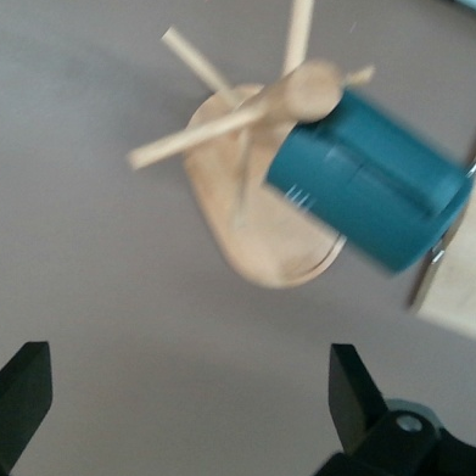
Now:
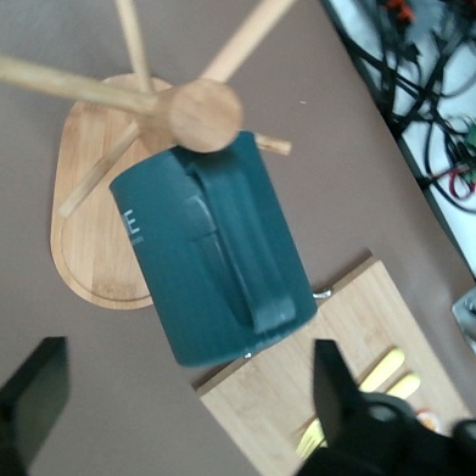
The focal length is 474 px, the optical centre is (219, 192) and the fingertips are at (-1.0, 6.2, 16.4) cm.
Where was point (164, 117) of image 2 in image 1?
[282, 110]
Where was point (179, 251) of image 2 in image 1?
[343, 196]
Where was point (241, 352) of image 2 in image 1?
[433, 240]
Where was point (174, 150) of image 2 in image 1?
[297, 127]
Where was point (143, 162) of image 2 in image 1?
[282, 149]
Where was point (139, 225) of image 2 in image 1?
[307, 192]
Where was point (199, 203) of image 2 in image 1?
[334, 156]
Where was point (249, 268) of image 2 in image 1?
[401, 176]
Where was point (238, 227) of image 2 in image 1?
[378, 150]
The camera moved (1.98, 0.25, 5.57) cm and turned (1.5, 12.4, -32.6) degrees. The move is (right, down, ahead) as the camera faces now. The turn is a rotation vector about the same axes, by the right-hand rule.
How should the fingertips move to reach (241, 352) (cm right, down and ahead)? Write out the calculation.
In image 1: (433, 240)
Lens distortion: small
Without the rotation = (433, 240) rotated by (-1.5, -12.4, 32.6) degrees = (267, 323)
Parallax in y = 323 − 352 = -29 px
Pixels from centre = 323 − 192 = 131 px
Depth = (focal length × move down − pixels from centre × move ahead) / parallax = (474 × 0.25 − 131 × 5.57) / (-29) = (118.5 − 729.67) / (-29) = -611.17 / (-29) = 21.1 cm
Right of the camera = (x − centre x) × depth / focal length = (241 − 219) × 21.1 / 474 = 1.0 cm
Down from the camera = (y − centre y) × depth / focal length = (352 − 192) × 21.1 / 474 = 7.1 cm
From the fingertips = (right, down, depth) − fingertips = (1.0, 7.1, 21.1) − (-1.0, 6.2, 16.4) = (2.0, 0.9, 4.7) cm
Would the fingertips close on that exact spot? no
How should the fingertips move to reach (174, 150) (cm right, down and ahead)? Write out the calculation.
In image 1: (297, 127)
Lens distortion: small
Without the rotation = (297, 127) rotated by (-1.5, -12.4, 32.6) degrees = (218, 163)
Parallax in x = 218 − 174 = 44 px
Pixels from centre = 218 − 219 = -1 px
Depth = (focal length × move right − pixels from centre × move ahead) / parallax = (474 × 1.98 − (-1) × 5.57) / 44 = (938.52 − (-5.57)) / 44 = 944.09 / 44 = 21.5 cm
Right of the camera = (x − centre x) × depth / focal length = (174 − 219) × 21.5 / 474 = -2.0 cm
Down from the camera = (y − centre y) × depth / focal length = (150 − 192) × 21.5 / 474 = -1.9 cm
From the fingertips = (right, down, depth) − fingertips = (-2.0, -1.9, 21.5) − (-1.0, 6.2, 16.4) = (-1.0, -8.1, 5.1) cm
Would the fingertips close on that exact spot? no
